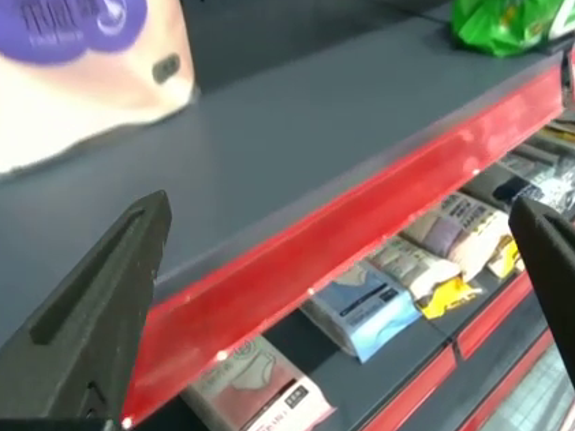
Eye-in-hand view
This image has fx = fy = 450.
The grey shelf board seen at (325, 127) is at a depth of 293mm.
From the viewpoint of this photo, point (45, 411) is 68mm away.
Comparing how far point (338, 209) and point (303, 107) are from the camera, the farther is point (303, 107).
The depth of point (452, 308) minus the depth of point (260, 25) comes out to 231mm.
Comparing how far point (514, 413) and point (215, 17) are from the camera, the nearer is point (215, 17).
Point (303, 107) and the grey shelf board seen at (325, 127) are 32mm apart.
